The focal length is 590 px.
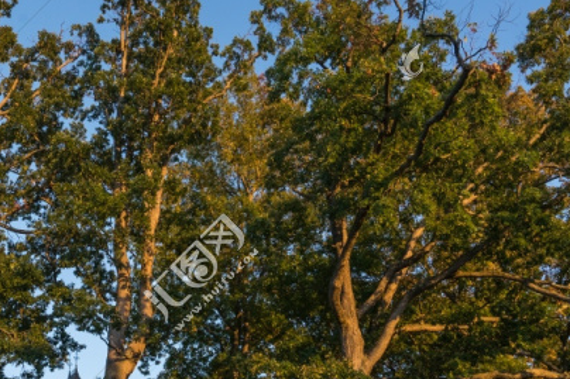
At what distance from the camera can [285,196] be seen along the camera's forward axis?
21.0m

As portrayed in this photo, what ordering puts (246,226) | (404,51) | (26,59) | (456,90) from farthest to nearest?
(26,59) → (246,226) → (404,51) → (456,90)

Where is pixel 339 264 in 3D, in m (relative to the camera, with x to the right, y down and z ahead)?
(1.55, 2.25, 17.55)

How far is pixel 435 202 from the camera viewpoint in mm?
15758

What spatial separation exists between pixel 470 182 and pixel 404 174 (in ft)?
9.81

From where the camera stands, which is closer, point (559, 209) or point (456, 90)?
point (456, 90)

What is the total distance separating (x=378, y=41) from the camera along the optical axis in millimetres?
16354

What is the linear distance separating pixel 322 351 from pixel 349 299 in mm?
1996

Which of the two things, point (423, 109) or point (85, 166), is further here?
point (85, 166)

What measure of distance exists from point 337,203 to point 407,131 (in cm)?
247

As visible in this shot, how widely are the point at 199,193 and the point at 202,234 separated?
2345 mm

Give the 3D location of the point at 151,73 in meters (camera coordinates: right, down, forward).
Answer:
(-5.27, -4.46, 23.19)

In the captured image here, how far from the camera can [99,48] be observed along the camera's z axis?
2276cm

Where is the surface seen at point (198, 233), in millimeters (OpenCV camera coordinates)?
(-3210, 1613, 21246)

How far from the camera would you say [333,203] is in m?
16.3

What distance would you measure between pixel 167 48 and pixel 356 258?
10903mm

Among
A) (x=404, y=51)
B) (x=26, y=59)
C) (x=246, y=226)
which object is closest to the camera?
(x=404, y=51)

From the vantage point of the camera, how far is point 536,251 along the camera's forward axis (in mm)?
17057

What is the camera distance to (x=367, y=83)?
612 inches

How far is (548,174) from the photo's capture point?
18.1 m

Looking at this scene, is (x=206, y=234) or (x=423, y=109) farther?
(x=206, y=234)

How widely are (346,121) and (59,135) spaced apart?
11.6m

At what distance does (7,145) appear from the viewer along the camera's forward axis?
23449mm
